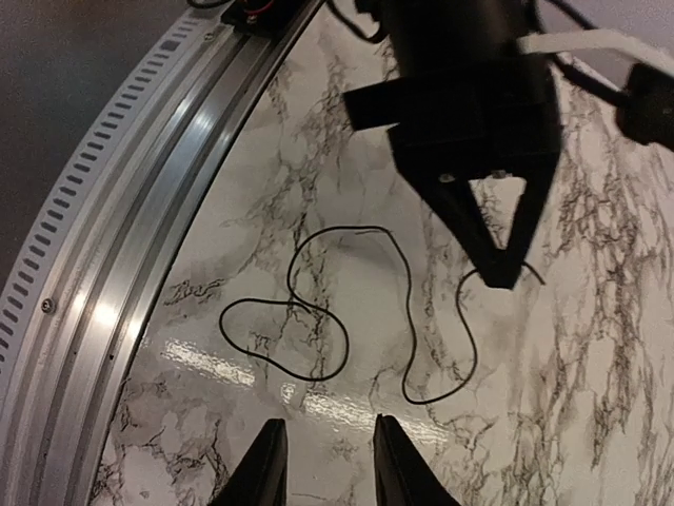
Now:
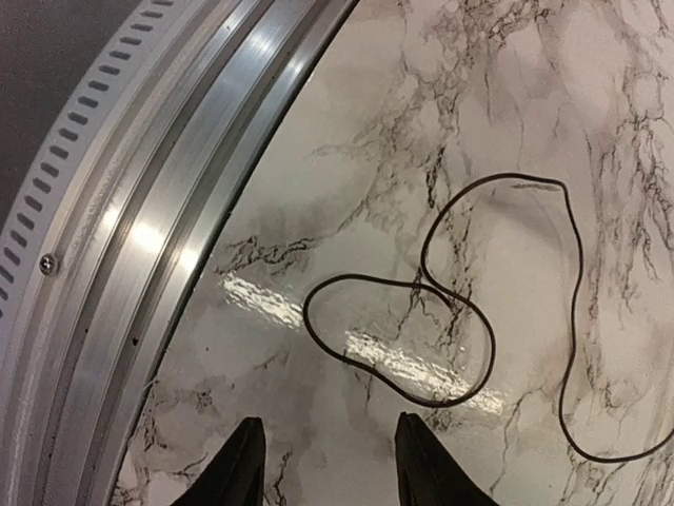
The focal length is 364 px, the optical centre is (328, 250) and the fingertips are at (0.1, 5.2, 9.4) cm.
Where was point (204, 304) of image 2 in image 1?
[158, 325]
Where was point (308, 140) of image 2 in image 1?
[217, 217]
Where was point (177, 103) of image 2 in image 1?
[132, 194]
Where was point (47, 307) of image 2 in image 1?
[46, 337]
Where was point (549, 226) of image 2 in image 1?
[384, 257]
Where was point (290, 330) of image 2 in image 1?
[212, 337]
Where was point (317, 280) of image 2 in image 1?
[226, 304]
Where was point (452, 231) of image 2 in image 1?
[312, 267]
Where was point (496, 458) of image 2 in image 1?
[364, 417]
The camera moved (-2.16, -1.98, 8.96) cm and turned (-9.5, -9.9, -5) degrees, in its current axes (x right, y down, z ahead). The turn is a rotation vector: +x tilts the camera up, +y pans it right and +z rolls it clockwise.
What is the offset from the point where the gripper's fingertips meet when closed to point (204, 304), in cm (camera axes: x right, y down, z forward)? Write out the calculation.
Match in image 1: (158, 325)
Lens distortion: too large to triangulate
Estimated depth ~ 14.4 cm
Right of the camera ~ -5.1 cm
Down from the camera ~ 2.2 cm
From the fingertips = (right, down, depth) - fingertips = (-5.1, 2.2, 14.4) - (0.1, 5.2, 9.4) = (-5.2, -3.0, 5.0) cm
Between the fingers? no
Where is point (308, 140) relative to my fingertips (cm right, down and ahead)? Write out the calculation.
Match in image 1: (217, 217)
Lens distortion: too large to triangulate
Estimated depth ~ 15.5 cm
Right of the camera = (x - centre x) * depth / focal length = (308 - 328) * 15.5 / 364 = -0.9 cm
Down from the camera = (y - centre y) * depth / focal length = (140 - 250) * 15.5 / 364 = -4.7 cm
From the fingertips = (right, down, depth) - fingertips = (-0.9, -4.7, 15.5) - (0.1, 5.2, 9.4) = (-1.0, -9.9, 6.1) cm
Between the fingers? no
